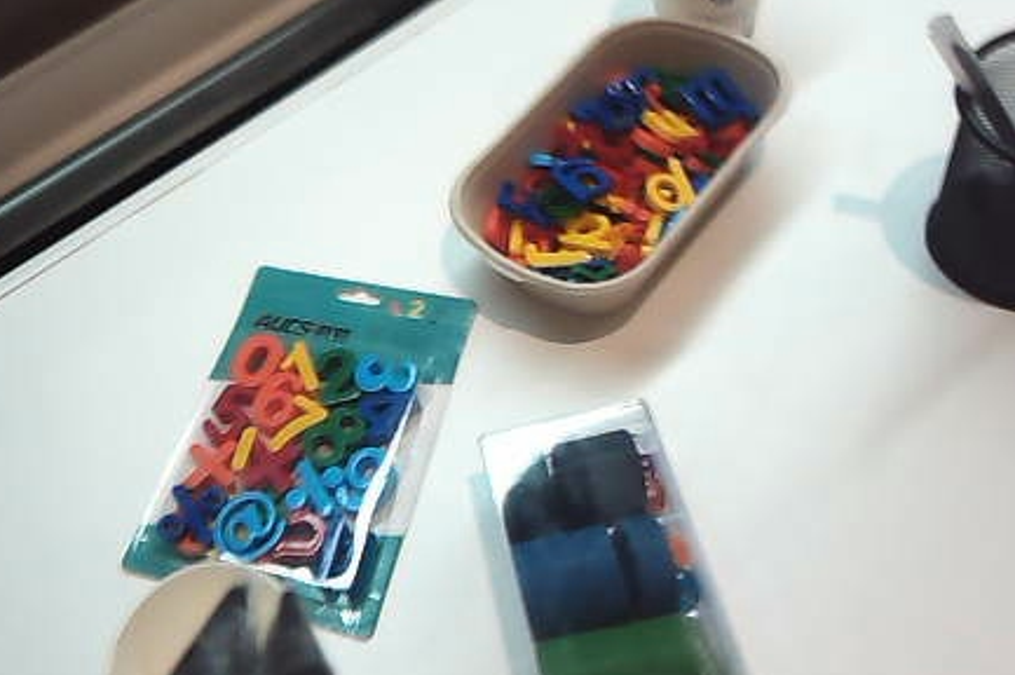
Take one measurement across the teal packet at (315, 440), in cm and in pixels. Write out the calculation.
Physical size ≈ 12.1 cm
Endpoints: (200, 404), (422, 474)
Size in the image = √((422 − 200)² + (474 − 404)²) = 233 px
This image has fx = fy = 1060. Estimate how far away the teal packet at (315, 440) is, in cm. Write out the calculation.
Distance = focal length × physical size / size in the image = 1060 × 12.1 / 233 = 55.0 cm
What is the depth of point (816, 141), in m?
0.57
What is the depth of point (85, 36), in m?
0.69
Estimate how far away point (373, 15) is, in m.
0.73
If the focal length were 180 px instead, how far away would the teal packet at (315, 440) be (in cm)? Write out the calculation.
Distance = focal length × physical size / size in the image = 180 × 12.1 / 233 = 9.3 cm
